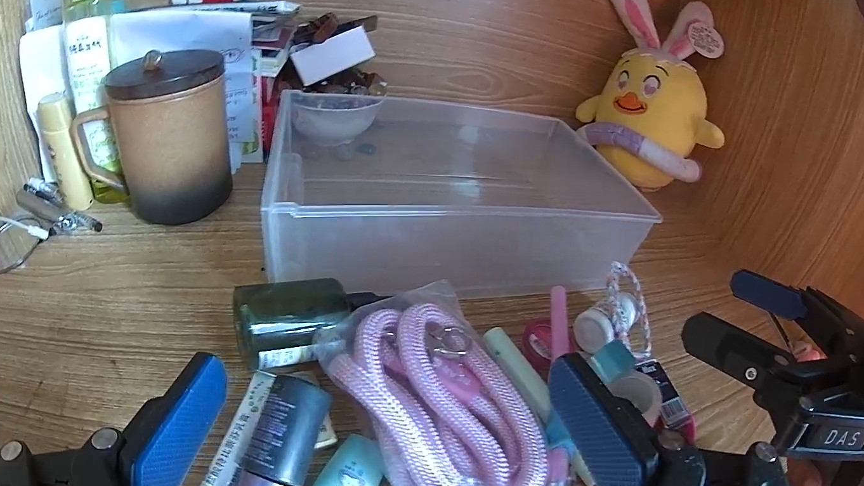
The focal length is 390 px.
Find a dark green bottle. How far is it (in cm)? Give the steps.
Pixel: (287, 312)
Opposite edges: (305, 279), (313, 359)
Span in the image = √((313 − 305)² + (359 − 279)²) = 80 px
Real span ≈ 3.8 cm
Depth = focal length × real span / span in the image = 390 × 3.8 / 80 = 18.5 cm
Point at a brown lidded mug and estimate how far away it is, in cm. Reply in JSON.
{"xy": [166, 141], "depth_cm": 21.6}
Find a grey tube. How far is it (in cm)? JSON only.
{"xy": [274, 452], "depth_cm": 12.7}
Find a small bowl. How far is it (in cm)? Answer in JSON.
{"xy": [334, 118], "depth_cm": 32.0}
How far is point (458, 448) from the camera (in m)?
0.15
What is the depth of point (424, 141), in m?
0.34
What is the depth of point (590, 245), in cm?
23.1
